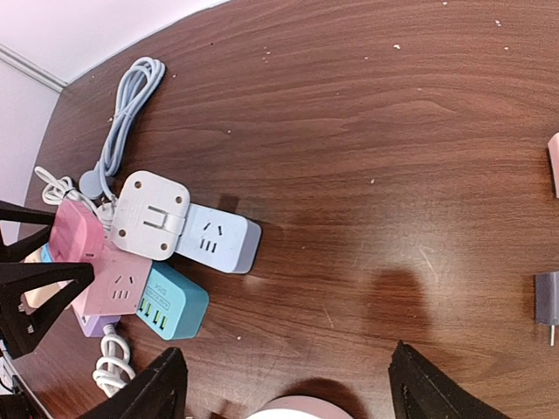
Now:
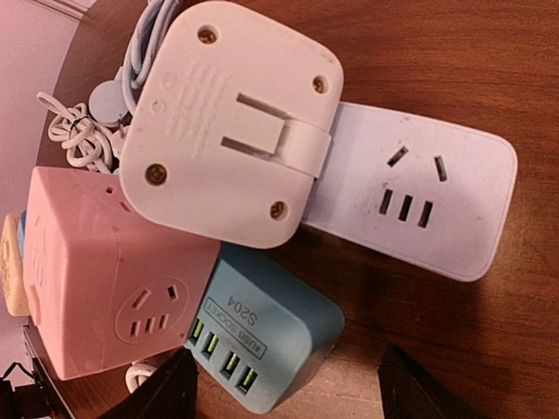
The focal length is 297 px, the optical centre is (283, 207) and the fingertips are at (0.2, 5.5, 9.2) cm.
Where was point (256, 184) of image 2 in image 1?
[155, 237]
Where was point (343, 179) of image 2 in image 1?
[189, 235]
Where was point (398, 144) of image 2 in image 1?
[207, 221]
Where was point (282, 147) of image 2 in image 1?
[165, 224]
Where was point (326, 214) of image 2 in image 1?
[183, 248]
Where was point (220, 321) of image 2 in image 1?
[152, 296]
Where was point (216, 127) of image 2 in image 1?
[141, 217]
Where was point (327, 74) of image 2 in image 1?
[181, 195]
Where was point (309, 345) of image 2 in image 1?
[185, 299]
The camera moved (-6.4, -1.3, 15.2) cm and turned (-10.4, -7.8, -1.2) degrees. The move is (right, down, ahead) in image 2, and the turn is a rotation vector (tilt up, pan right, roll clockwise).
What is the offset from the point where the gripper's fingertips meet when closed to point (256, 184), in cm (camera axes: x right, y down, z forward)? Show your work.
Same point in image 1: (155, 237)
Lens distortion: too large to triangulate
Estimated depth: about 8.1 cm
Right of the camera = (x - centre x) * depth / focal length = (256 - 283) * 8.1 / 297 = -0.7 cm
Down from the camera = (y - centre y) * depth / focal length = (184 - 207) * 8.1 / 297 = -0.6 cm
From the fingertips = (right, down, depth) - fingertips = (-0.7, -0.6, 8.1) - (0.2, 5.5, 9.2) = (-0.9, -6.1, -1.1) cm
Between the fingers? no
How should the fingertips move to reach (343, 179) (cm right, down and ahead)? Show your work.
Same point in image 1: (189, 235)
Lens distortion: too large to triangulate
Estimated depth: about 9.2 cm
Right of the camera = (x - centre x) * depth / focal length = (343 - 283) * 9.2 / 297 = 1.9 cm
Down from the camera = (y - centre y) * depth / focal length = (179 - 207) * 9.2 / 297 = -0.9 cm
From the fingertips = (right, down, depth) - fingertips = (1.9, -0.9, 9.2) - (0.2, 5.5, 9.2) = (1.7, -6.4, 0.0) cm
Between the fingers? no
